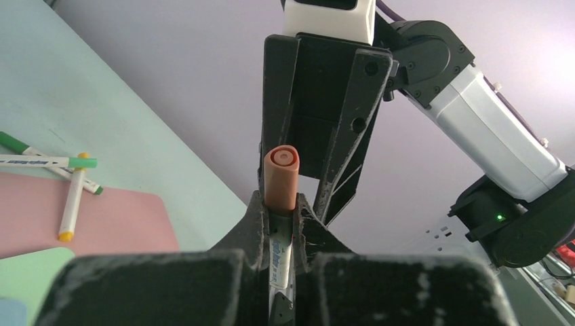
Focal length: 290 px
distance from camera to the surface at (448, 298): 31 mm.
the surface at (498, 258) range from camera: 337 mm.
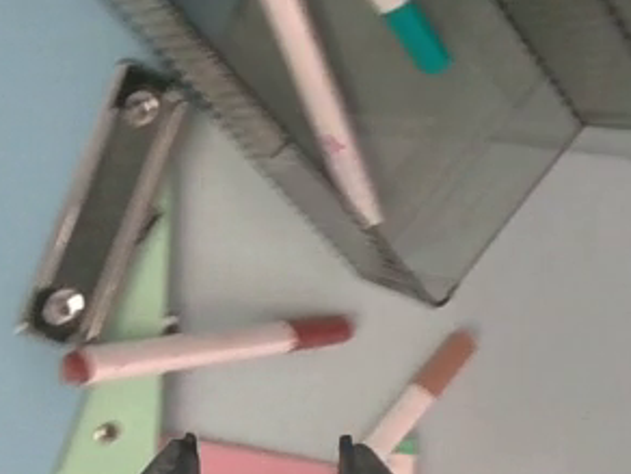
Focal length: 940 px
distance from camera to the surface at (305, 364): 383 mm.
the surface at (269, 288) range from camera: 370 mm.
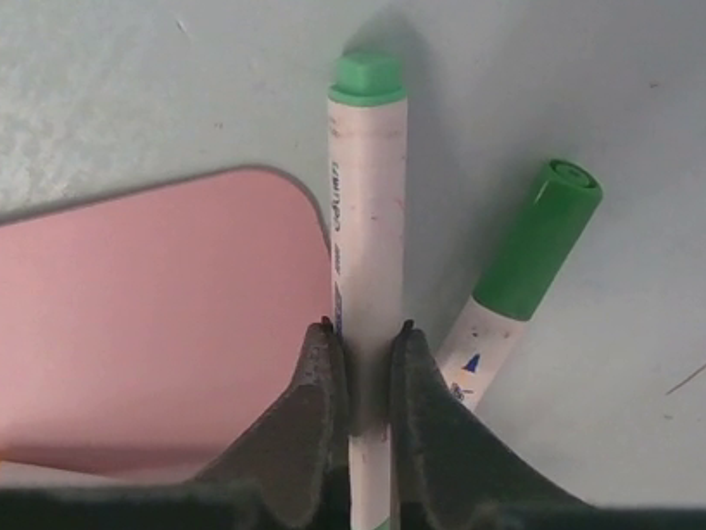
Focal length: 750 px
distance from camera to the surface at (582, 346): 166 mm.
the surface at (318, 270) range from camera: 149 mm.
